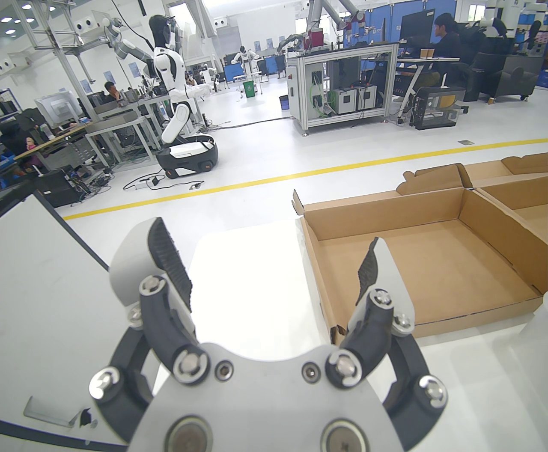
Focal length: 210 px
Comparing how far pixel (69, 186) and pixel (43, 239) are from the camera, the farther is pixel (69, 186).
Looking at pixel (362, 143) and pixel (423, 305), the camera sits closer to pixel (423, 305).
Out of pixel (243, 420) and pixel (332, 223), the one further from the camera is pixel (332, 223).
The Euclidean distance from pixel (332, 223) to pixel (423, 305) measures 0.193 m.
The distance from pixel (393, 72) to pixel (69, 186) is 4.292 m.
